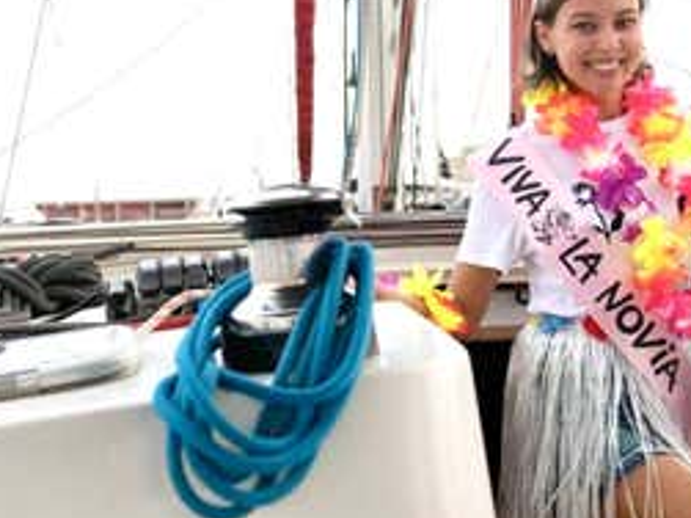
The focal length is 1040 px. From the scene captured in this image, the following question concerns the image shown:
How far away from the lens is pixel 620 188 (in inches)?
66.6

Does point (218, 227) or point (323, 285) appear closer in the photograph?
point (323, 285)

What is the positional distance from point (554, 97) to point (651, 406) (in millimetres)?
550

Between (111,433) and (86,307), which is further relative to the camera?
(86,307)

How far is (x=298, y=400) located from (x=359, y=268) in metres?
0.15

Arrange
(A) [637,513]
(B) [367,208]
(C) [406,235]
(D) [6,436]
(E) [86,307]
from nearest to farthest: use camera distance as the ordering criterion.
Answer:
1. (D) [6,436]
2. (A) [637,513]
3. (E) [86,307]
4. (C) [406,235]
5. (B) [367,208]

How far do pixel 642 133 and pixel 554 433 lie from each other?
0.53 meters

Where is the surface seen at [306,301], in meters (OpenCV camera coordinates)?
(-0.03, 0.03, 0.79)

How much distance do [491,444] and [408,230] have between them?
2.04 ft

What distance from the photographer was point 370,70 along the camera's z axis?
358 cm

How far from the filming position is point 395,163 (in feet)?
10.9

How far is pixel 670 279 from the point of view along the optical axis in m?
1.66

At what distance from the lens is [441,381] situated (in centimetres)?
78

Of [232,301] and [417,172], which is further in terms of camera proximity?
[417,172]

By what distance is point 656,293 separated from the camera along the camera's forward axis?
5.39 ft

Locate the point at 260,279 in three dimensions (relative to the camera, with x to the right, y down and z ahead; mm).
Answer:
(-70, 17, 869)

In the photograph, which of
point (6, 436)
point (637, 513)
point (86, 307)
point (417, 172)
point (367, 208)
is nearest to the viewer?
point (6, 436)

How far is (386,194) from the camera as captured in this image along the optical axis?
3.50 m

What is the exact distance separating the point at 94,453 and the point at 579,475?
98 cm

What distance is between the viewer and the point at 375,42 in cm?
361

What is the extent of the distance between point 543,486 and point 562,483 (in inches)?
1.5

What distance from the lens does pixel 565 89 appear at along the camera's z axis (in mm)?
1767

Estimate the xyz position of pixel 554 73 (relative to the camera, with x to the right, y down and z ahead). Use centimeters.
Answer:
(36, -32, 179)
